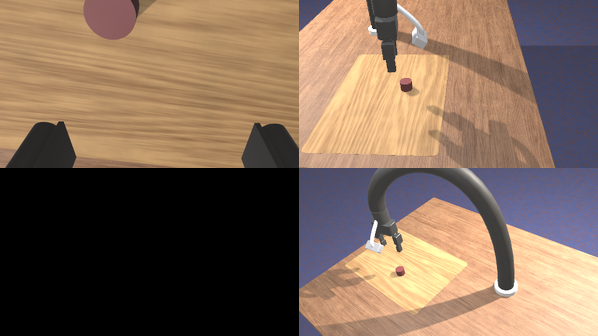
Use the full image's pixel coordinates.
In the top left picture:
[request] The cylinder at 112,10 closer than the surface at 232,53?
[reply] Yes.
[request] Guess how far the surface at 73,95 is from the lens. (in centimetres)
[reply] About 22.9 cm.
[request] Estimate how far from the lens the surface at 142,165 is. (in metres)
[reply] About 0.303 m.
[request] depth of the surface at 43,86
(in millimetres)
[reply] About 223 mm.
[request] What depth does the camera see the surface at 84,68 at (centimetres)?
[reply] About 20.8 cm.
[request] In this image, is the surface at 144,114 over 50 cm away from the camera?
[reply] No.
